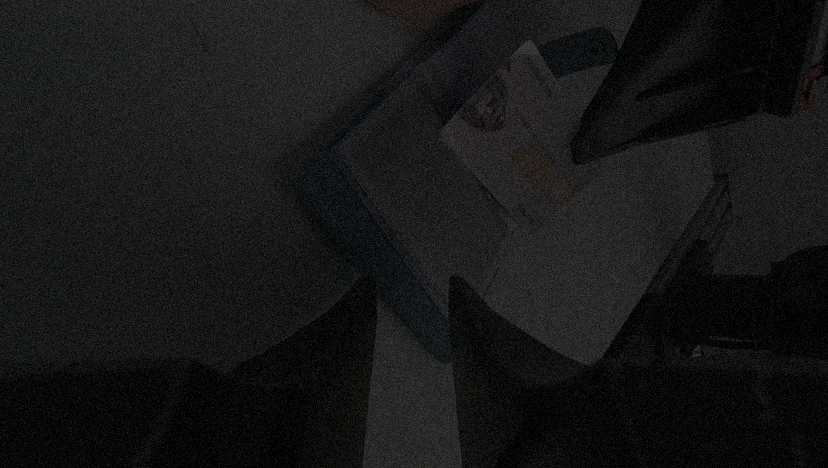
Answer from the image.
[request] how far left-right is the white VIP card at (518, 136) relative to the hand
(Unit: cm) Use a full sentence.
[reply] Seen from the wrist camera, the white VIP card at (518, 136) is offset from the fingertips by 4.8 cm right.
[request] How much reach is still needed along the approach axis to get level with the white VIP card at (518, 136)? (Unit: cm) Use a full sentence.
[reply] The axial distance from the jaws to the white VIP card at (518, 136) is 7.4 cm.
